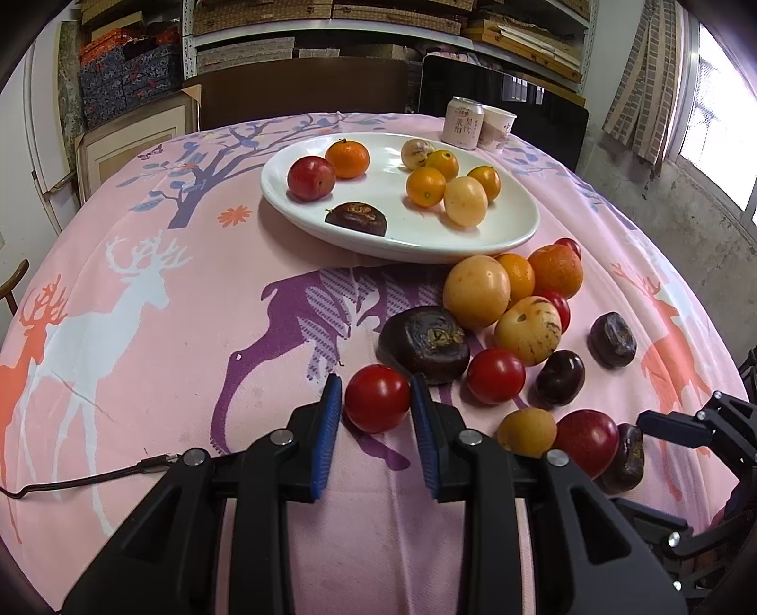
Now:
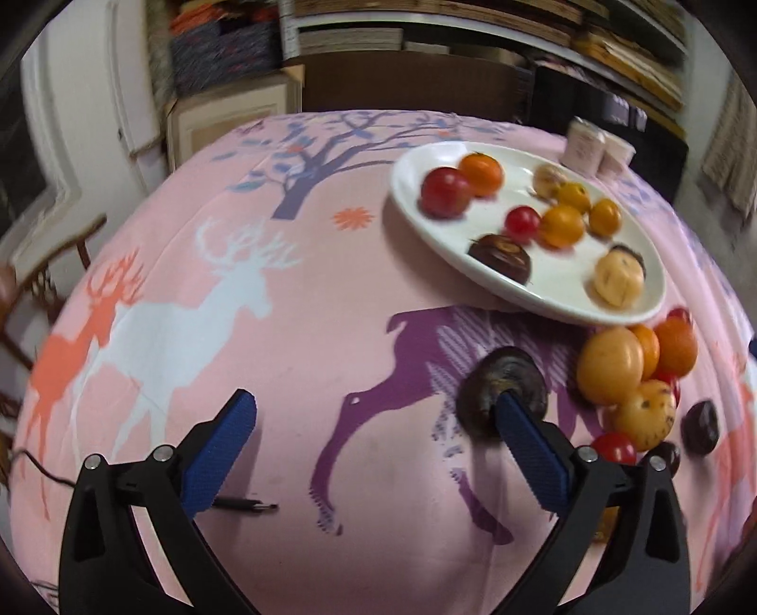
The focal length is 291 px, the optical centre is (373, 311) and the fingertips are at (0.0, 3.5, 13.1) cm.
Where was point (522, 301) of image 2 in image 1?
[379, 250]
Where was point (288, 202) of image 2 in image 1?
[181, 212]
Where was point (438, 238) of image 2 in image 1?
[301, 216]
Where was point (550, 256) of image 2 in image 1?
[417, 215]
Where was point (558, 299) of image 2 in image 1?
[410, 241]
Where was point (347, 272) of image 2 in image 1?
[229, 259]
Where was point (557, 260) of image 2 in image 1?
[423, 217]
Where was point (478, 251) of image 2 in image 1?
[332, 217]
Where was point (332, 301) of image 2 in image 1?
[217, 284]
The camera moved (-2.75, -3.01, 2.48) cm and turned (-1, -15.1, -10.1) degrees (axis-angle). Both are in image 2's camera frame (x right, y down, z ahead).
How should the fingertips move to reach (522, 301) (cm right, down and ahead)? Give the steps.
Match in image 1: (379, 250)
Lens distortion: too large to triangulate
Estimated depth ≈ 13.7 cm
Right of the camera ≈ 7.7 cm
Down from the camera ≈ -0.6 cm
Offset = (right, down, depth) - fingertips = (7.7, -0.6, 13.7) - (0.0, 3.5, 13.1) = (7.7, -4.1, 0.6) cm
Between the fingers? no
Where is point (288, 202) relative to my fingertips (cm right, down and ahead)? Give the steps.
Match in image 1: (181, 212)
Lens distortion: too large to triangulate
Estimated depth ≈ 24.9 cm
Right of the camera ≈ -8.0 cm
Down from the camera ≈ -10.2 cm
Offset = (right, down, depth) - fingertips = (-8.0, -10.2, 24.9) - (0.0, 3.5, 13.1) = (-8.0, -13.7, 11.8) cm
Between the fingers? no
